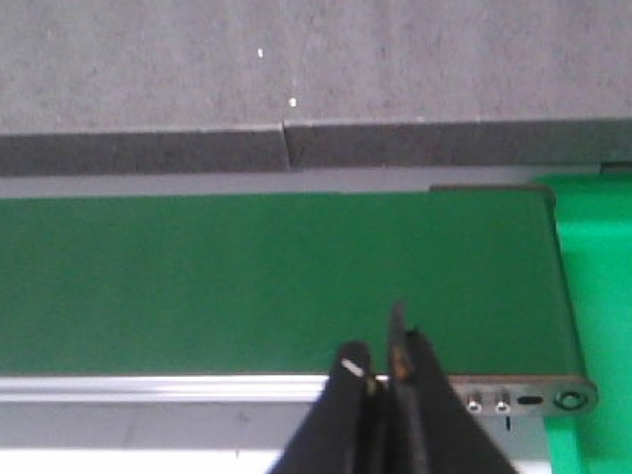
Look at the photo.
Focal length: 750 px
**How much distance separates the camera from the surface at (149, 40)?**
Depth: 64.2 cm.

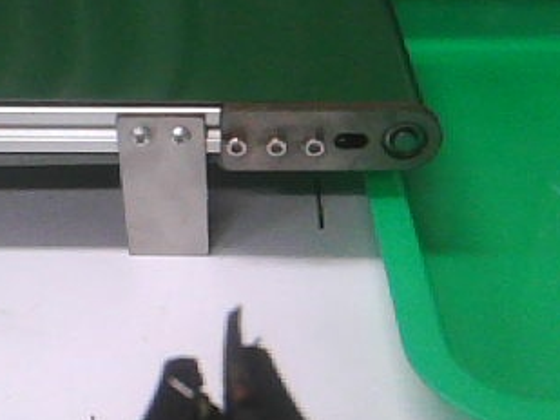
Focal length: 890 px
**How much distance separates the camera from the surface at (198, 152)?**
Depth: 33.4 cm.

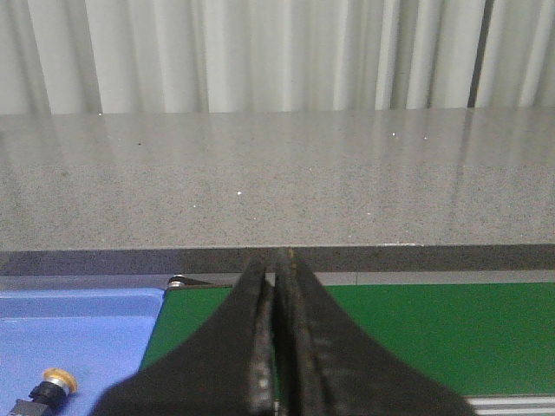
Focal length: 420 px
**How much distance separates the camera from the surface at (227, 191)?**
Depth: 67.9 cm.

